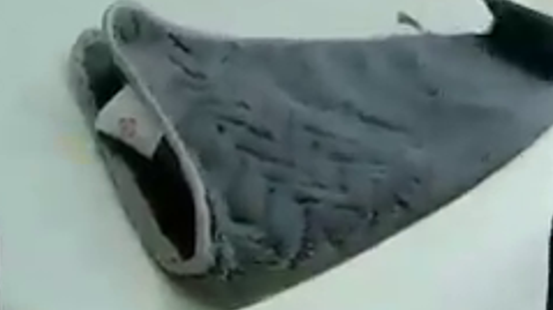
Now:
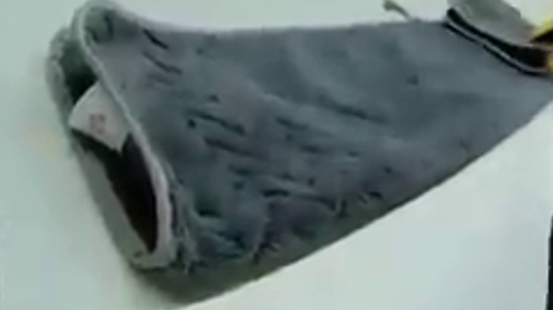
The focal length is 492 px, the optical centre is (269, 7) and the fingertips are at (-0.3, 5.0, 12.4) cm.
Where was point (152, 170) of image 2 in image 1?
[189, 175]
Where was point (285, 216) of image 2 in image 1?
[319, 223]
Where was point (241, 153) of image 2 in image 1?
[270, 160]
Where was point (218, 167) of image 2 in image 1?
[249, 173]
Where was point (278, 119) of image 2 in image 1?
[305, 126]
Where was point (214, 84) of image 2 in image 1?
[239, 90]
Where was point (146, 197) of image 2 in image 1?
[181, 202]
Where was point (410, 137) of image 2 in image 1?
[433, 148]
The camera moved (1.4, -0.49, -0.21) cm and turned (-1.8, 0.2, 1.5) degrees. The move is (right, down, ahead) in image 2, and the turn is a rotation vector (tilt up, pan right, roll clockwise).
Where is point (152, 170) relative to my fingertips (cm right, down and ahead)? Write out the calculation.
Match in image 1: (189, 175)
Lens distortion: too large to triangulate
Estimated depth ~ 16.0 cm
Right of the camera ~ -4.1 cm
Down from the camera ~ 5.7 cm
Offset = (right, down, depth) - fingertips = (-4.1, 5.7, 16.0) - (-0.3, 5.0, 12.4) = (-3.8, 0.7, 3.6) cm
If I closed now, would that point be between the fingertips? no
